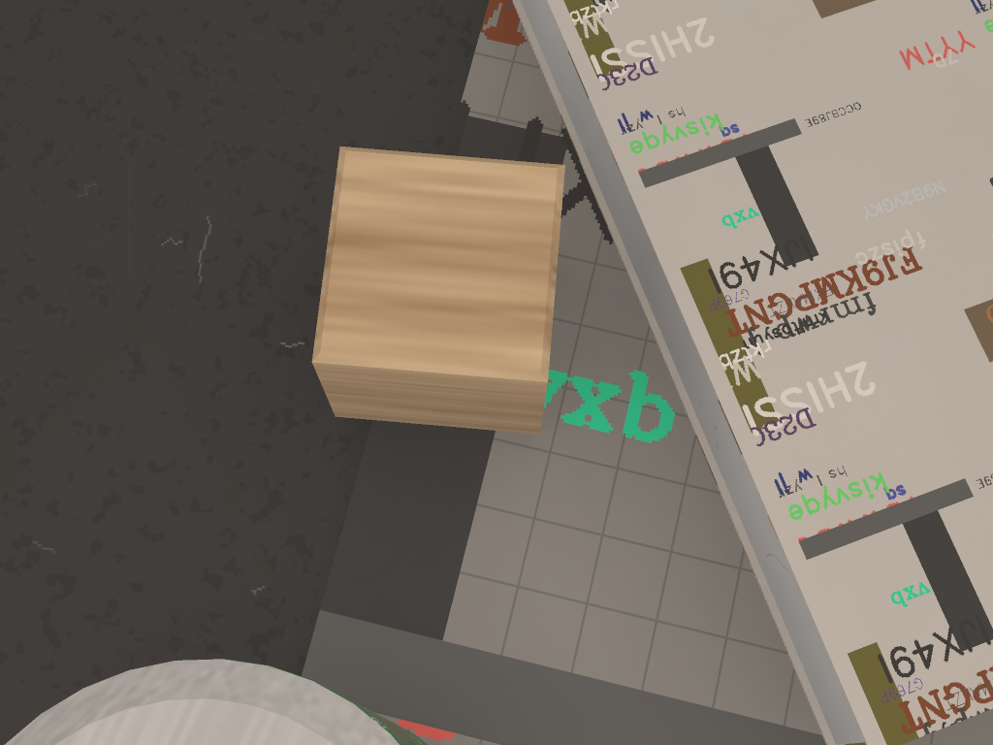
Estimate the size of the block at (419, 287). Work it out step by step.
True size ≈ 4.0 cm
Edges: (323, 279), (554, 299)
Apparent size = √((554 - 323)² + (299 - 279)²) = 232 px
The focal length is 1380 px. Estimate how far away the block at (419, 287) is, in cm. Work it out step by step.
Depth = focal length × true size / apparent size = 1380 × 4.0 / 232 = 23.8 cm
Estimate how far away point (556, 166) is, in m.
0.25
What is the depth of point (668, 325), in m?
0.27
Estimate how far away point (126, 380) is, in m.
0.28
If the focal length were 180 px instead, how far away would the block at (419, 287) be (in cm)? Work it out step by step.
Depth = focal length × true size / apparent size = 180 × 4.0 / 232 = 3.1 cm
